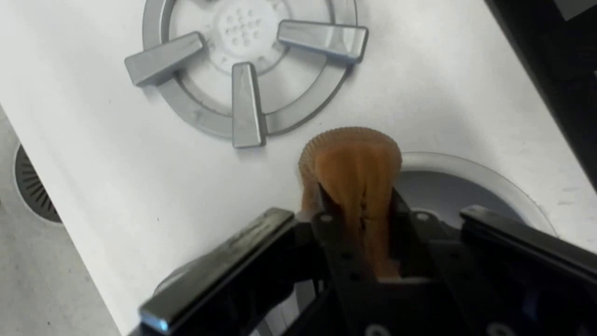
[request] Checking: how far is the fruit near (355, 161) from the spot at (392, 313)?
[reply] around 0.080m
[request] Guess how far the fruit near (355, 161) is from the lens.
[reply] around 0.148m
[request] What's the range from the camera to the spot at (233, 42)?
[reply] around 0.219m
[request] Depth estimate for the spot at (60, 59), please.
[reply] around 0.248m
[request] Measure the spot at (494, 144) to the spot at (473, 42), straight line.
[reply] around 0.062m
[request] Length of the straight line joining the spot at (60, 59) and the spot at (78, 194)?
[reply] around 0.098m
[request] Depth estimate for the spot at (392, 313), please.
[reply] around 0.078m
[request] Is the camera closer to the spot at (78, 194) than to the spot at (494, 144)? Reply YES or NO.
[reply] NO
